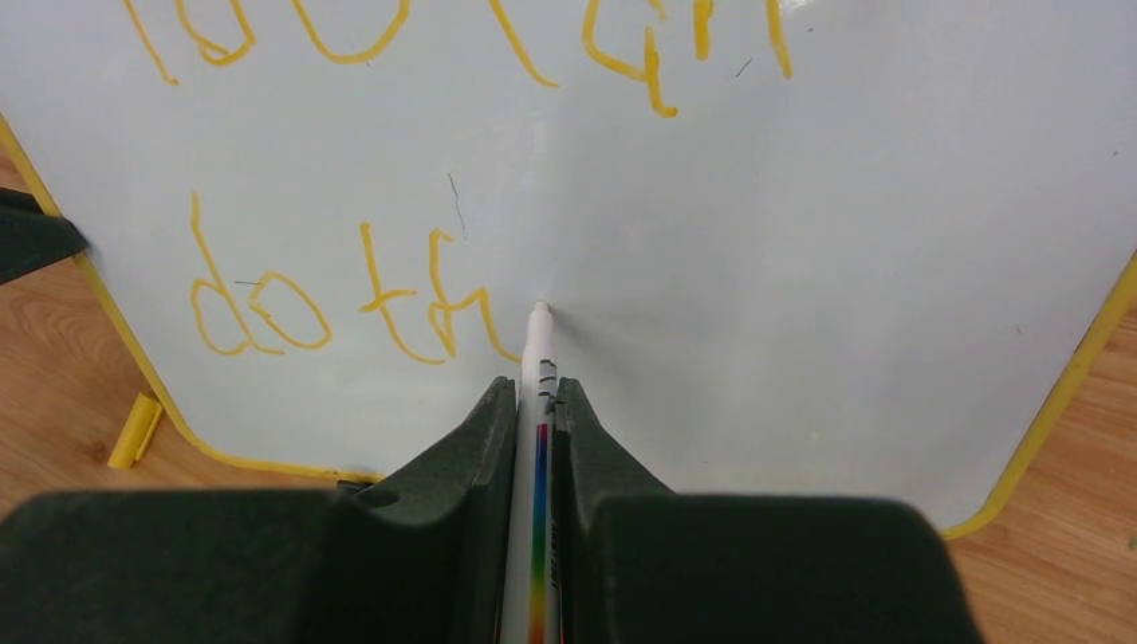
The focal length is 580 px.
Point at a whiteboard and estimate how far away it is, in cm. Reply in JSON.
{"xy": [822, 247], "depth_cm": 16.3}
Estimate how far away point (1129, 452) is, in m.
0.25
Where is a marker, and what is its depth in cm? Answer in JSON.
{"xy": [531, 600], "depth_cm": 9.8}
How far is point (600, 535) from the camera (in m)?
0.04
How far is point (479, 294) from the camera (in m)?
0.20
